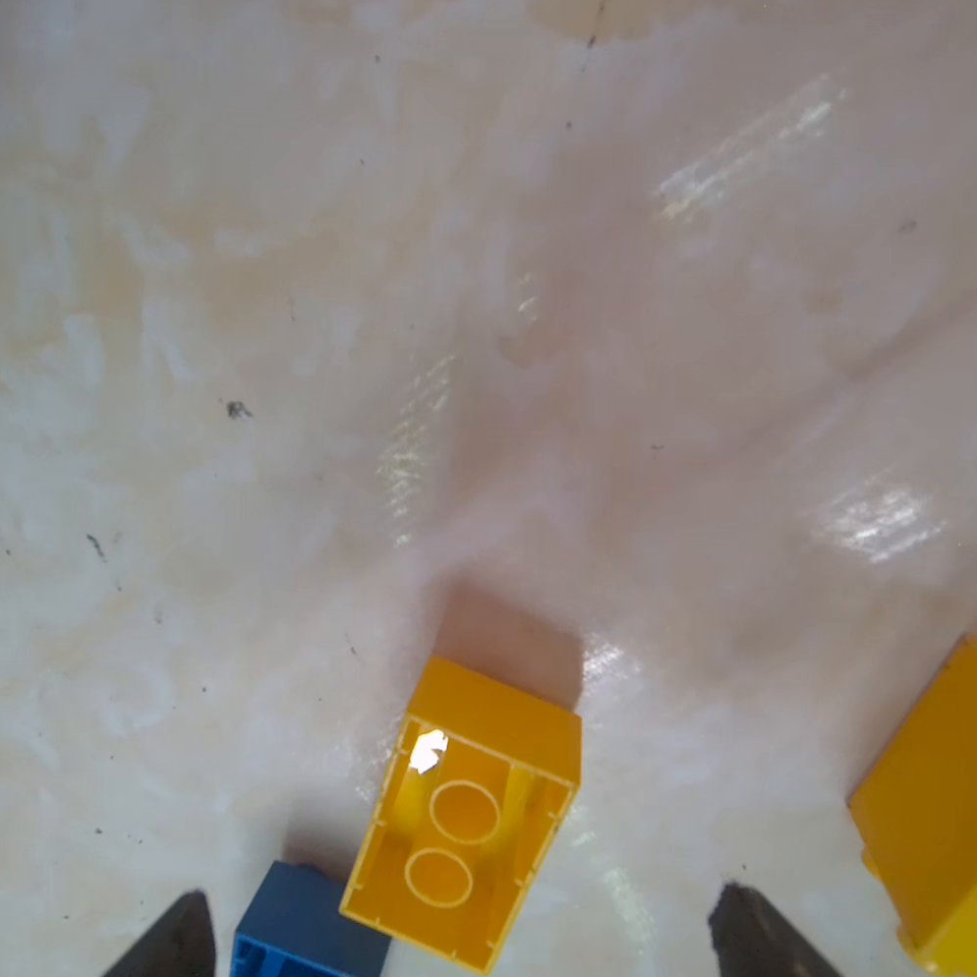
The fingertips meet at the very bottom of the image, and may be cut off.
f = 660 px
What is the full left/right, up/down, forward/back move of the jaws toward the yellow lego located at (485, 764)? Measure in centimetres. right by 0.5 centimeters, then up by 0.3 centimeters, then forward by 2.8 centimeters
